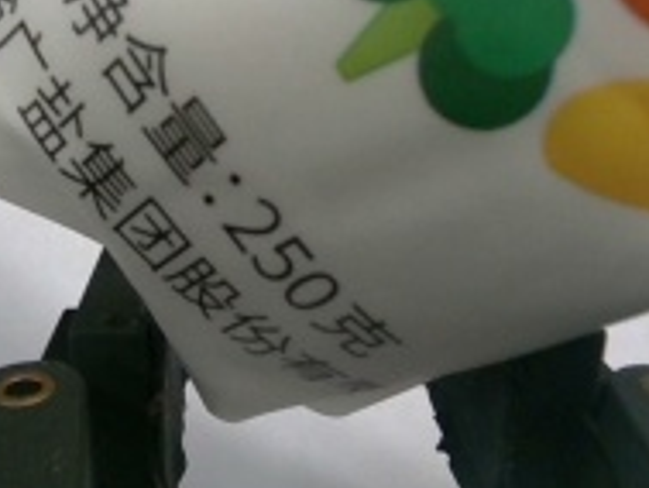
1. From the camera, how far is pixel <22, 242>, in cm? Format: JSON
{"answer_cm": 18.9}
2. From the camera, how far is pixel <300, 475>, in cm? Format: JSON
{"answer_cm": 14.8}
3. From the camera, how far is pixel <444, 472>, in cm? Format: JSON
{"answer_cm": 15.2}
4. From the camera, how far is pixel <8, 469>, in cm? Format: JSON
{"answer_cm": 5.9}
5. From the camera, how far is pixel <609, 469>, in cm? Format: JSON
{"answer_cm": 7.3}
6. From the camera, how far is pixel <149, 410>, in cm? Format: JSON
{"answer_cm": 7.7}
